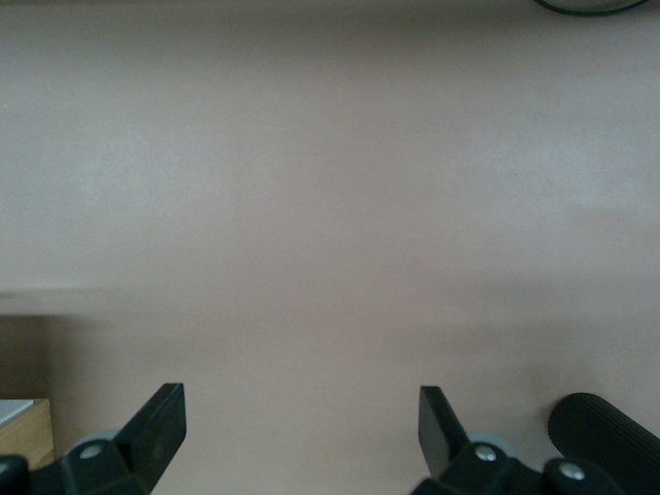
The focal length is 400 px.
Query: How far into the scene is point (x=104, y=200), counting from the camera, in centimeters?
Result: Approximately 53.6 cm.
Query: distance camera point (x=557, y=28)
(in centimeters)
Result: The camera is 51.3 cm from point (x=557, y=28).
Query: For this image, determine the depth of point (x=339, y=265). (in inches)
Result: Depth: 21.4 in.
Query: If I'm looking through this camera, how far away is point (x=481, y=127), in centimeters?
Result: Around 52.5 cm.
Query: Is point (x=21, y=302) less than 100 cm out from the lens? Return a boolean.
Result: true
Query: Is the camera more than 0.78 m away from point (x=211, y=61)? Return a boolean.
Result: false
